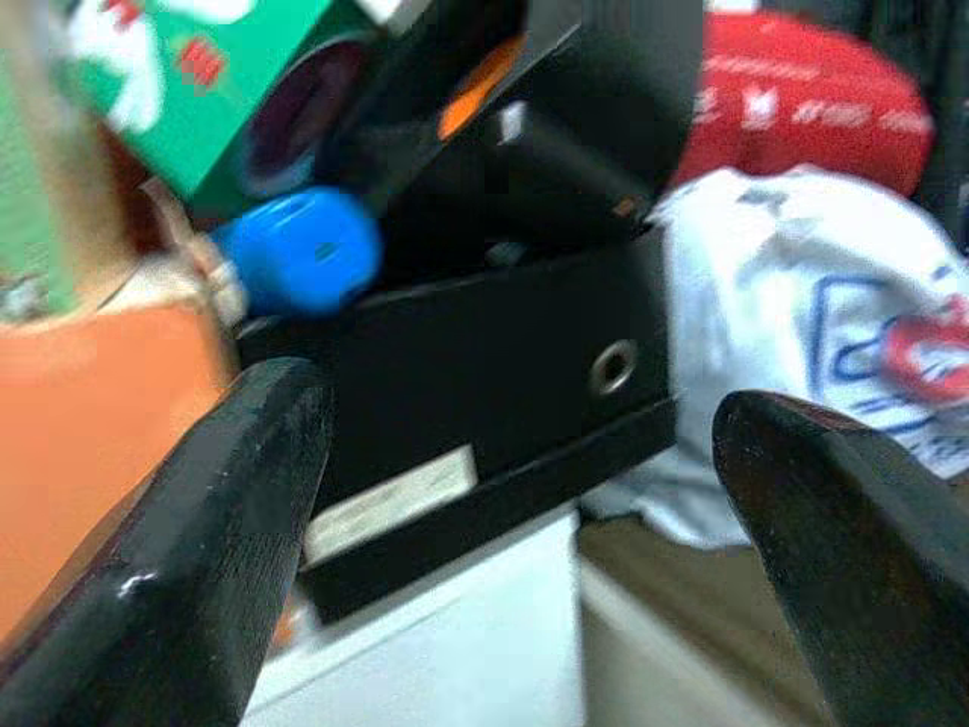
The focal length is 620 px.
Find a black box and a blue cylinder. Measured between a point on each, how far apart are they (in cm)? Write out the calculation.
Black box: pixel (485, 380), depth ~ 26.0 cm
Blue cylinder: pixel (295, 250), depth ~ 18.6 cm
Difference in the image plane ~ 7.0 cm
Depth difference = 26.0 - 18.6 = 7.4 cm
Distance = sqrt(difference in the image plane**2 + depth difference**2) = sqrt(7.0**2 + 7.4**2) = 10.2 cm
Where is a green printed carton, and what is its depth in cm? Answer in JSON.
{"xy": [229, 91], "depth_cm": 26.9}
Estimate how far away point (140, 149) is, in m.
0.28
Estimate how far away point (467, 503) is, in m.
0.28
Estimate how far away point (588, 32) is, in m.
0.21
